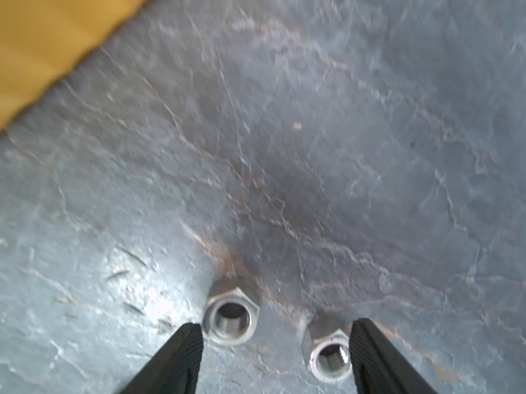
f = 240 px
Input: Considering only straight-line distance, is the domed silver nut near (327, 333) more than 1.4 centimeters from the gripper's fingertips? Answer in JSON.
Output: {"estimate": true}
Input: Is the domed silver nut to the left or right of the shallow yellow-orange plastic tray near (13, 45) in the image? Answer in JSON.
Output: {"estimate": "right"}
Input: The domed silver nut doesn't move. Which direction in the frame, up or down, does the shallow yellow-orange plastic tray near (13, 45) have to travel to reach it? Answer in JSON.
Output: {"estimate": "down"}
